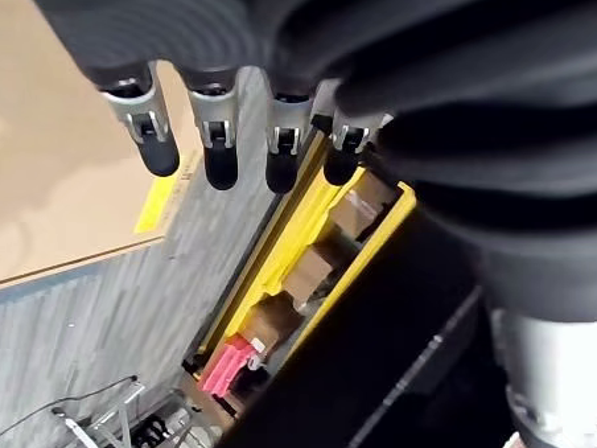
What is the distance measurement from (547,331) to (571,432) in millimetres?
42

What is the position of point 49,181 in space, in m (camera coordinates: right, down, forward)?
(-0.212, -0.036, 0.346)

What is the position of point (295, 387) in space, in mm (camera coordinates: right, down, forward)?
(-1, 49, 117)

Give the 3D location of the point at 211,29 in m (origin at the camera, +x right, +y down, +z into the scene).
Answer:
(-0.015, -0.033, 0.074)

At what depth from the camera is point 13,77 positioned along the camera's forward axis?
276 mm

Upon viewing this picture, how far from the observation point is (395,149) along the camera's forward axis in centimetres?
6.9

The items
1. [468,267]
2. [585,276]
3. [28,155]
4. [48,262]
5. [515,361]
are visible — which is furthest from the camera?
[48,262]

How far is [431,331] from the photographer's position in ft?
0.368

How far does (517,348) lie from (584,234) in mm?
31

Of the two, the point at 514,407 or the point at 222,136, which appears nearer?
the point at 514,407

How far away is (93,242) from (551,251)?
0.457m

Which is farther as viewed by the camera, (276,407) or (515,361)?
(276,407)

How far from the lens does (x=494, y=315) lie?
0.077 meters

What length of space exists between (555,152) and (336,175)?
0.133 m

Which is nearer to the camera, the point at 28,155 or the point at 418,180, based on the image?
the point at 418,180

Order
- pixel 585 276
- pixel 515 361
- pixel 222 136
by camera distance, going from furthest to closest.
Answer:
pixel 222 136 > pixel 515 361 > pixel 585 276

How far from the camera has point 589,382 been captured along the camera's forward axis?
78 mm

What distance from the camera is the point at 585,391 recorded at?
80 mm

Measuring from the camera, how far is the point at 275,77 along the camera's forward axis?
12.1cm

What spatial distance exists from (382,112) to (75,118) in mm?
332

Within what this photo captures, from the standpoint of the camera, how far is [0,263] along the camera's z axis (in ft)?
1.158

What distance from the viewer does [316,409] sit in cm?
11.4

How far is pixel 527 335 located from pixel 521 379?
0.64 inches
